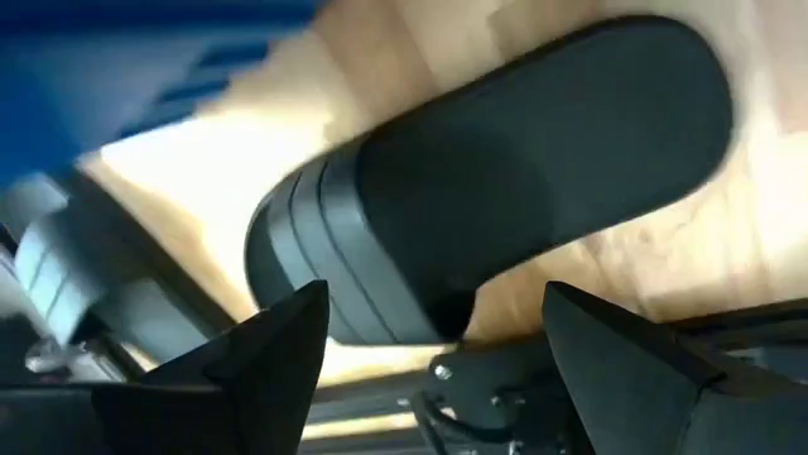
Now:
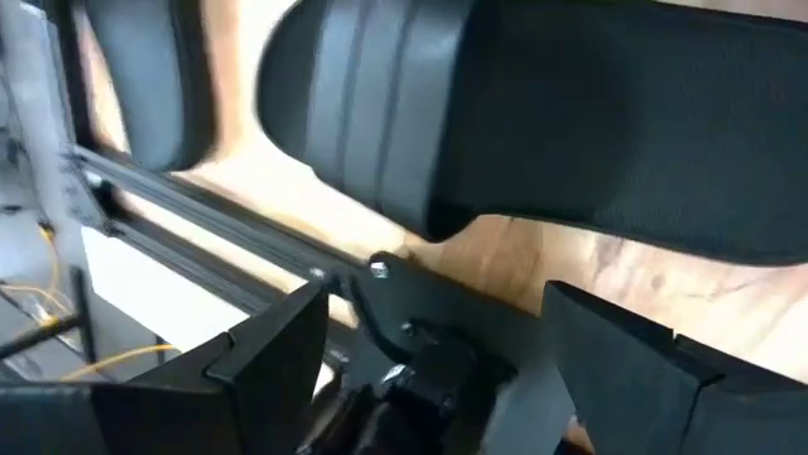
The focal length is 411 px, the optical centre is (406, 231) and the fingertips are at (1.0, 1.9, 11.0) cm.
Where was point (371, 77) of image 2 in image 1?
[326, 261]
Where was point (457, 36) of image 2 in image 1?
[356, 199]
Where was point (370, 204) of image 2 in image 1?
[391, 342]
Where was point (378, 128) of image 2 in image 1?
[359, 295]
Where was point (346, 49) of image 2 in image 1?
[296, 248]
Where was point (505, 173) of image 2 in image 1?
[469, 251]
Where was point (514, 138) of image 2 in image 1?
[454, 224]
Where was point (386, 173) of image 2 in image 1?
[384, 317]
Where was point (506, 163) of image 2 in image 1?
[464, 244]
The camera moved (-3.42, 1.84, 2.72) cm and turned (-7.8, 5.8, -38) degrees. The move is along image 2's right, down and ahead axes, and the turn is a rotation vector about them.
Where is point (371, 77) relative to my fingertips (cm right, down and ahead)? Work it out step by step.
Same point in image 1: (326, 261)
Lens distortion: small
Corrected for the turn = (326, 261) rotated by (7.8, -5.8, 38) degrees = (301, 138)
Disparity in x = 301 − 371 = -70 px
Pixels from centre = 301 − 406 = -105 px
Depth = (focal length × move right − pixels from centre × move ahead) / disparity = (411 × (-3.42) − (-105) × 2.72) / (-70) = (-1405.62 − (-285.6)) / (-70) = -1120.02 / (-70) = 16.0 cm
Right of the camera = (x − centre x) × depth / focal length = (371 − 406) × 16.0 / 411 = -1.4 cm
Down from the camera = (y − centre y) × depth / focal length = (77 − 231) × 16.0 / 411 = -6.0 cm
From the fingertips = (right, down, depth) − fingertips = (-1.4, -6.0, 16.0) − (1.0, 1.9, 11.0) = (-2.4, -7.9, 5.0) cm
Between the fingers? no
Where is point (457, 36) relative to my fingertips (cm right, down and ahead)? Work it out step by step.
Same point in image 1: (356, 199)
Lens distortion: small
Corrected for the turn = (356, 199) rotated by (7.8, -5.8, 38) degrees = (364, 106)
Disparity in x = 364 − 457 = -93 px
Pixels from centre = 364 − 406 = -42 px
Depth = (focal length × move right − pixels from centre × move ahead) / disparity = (411 × (-3.42) − (-42) × 2.72) / (-93) = (-1405.62 − (-114.24)) / (-93) = -1291.38 / (-93) = 13.9 cm
Right of the camera = (x − centre x) × depth / focal length = (457 − 406) × 13.9 / 411 = 1.7 cm
Down from the camera = (y − centre y) × depth / focal length = (36 − 231) × 13.9 / 411 = -6.6 cm
From the fingertips = (right, down, depth) − fingertips = (1.7, -6.6, 13.9) − (1.0, 1.9, 11.0) = (0.7, -8.5, 2.9) cm
Between the fingers? no
